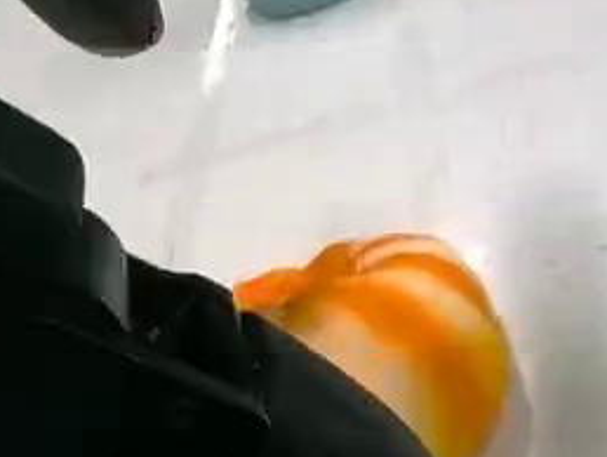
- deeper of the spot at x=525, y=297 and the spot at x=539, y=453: The spot at x=525, y=297
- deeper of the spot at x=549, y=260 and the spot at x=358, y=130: The spot at x=358, y=130
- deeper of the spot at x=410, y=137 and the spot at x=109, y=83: The spot at x=109, y=83
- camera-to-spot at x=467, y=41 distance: 37 cm
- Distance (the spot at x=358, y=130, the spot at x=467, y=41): 6 cm
